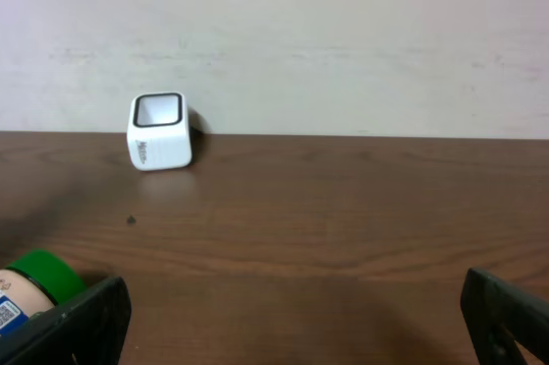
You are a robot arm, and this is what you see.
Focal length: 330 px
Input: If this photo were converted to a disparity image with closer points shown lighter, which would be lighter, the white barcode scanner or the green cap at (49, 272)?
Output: the green cap
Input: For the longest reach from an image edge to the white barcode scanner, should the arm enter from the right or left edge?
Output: right
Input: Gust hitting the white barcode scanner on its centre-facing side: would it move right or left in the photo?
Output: left
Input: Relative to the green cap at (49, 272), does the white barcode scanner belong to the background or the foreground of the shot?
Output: the background
